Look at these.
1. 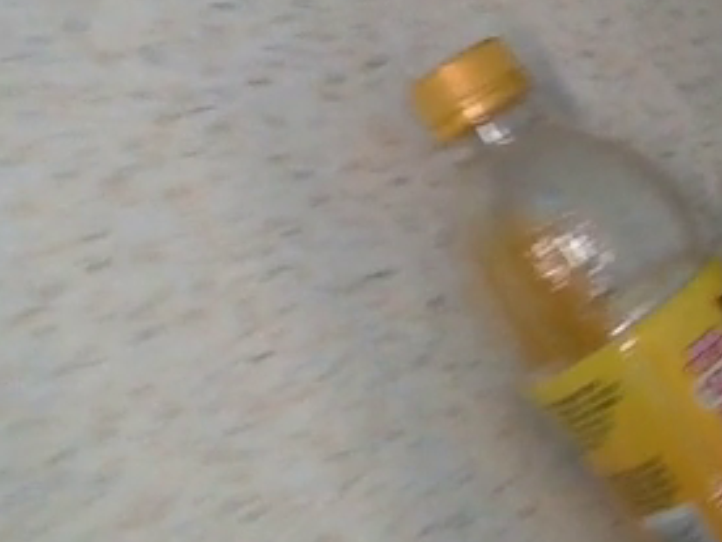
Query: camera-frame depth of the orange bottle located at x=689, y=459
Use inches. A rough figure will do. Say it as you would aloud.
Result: Ten inches
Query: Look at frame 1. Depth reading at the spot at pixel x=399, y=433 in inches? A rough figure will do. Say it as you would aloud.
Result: Eleven inches
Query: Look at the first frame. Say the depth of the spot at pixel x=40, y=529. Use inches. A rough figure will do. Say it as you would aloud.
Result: Ten inches
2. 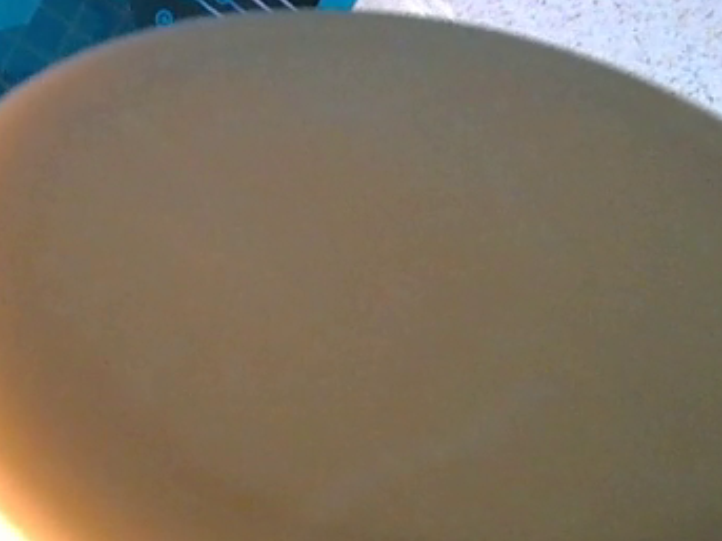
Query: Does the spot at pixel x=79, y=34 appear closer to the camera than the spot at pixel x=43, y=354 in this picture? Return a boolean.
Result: False
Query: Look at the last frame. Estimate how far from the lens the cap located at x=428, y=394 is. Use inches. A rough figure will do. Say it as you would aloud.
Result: Two inches
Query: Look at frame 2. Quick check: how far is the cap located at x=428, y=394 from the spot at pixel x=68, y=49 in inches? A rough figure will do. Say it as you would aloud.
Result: Twenty-nine inches
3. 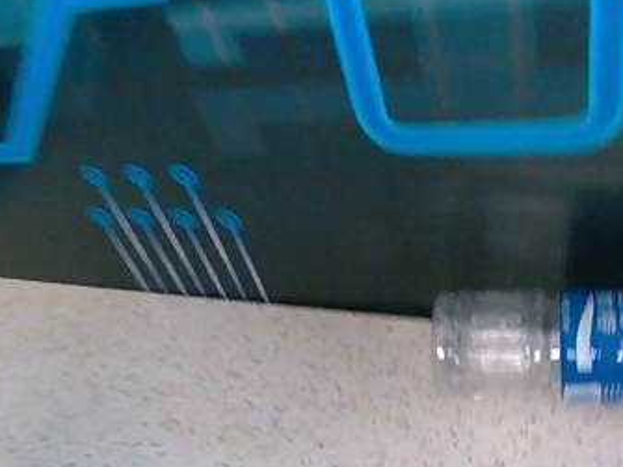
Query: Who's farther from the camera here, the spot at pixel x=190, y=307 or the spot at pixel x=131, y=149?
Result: The spot at pixel x=190, y=307
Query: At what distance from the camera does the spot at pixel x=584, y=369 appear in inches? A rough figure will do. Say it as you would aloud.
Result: Fifteen inches
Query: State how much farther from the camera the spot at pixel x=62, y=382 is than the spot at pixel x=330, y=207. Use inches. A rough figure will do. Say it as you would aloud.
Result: Four inches
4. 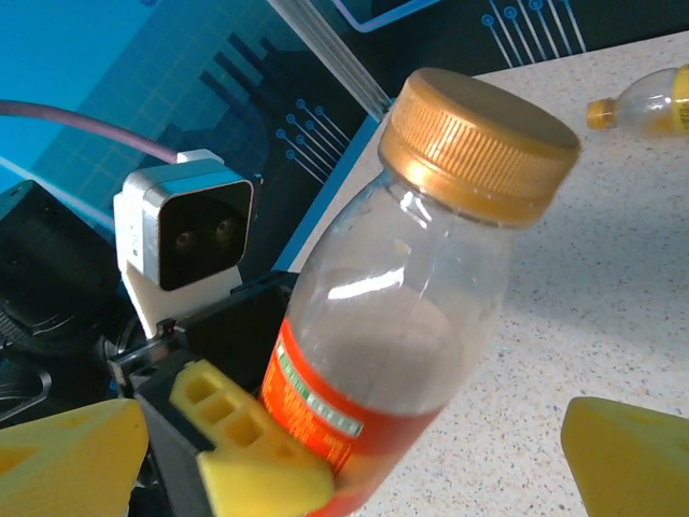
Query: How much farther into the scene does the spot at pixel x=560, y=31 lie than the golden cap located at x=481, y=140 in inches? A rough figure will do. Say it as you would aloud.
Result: Nineteen inches
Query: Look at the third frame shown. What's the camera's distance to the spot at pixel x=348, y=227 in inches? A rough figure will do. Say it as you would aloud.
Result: Eighteen inches
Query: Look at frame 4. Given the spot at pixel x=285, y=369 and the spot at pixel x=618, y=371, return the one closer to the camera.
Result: The spot at pixel x=285, y=369
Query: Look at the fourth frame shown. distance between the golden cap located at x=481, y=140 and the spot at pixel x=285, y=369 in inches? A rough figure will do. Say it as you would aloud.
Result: Three inches
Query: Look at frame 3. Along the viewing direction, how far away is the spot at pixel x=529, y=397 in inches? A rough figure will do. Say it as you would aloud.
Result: Seventeen inches
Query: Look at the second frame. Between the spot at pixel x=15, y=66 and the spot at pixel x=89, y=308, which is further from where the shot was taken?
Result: The spot at pixel x=15, y=66
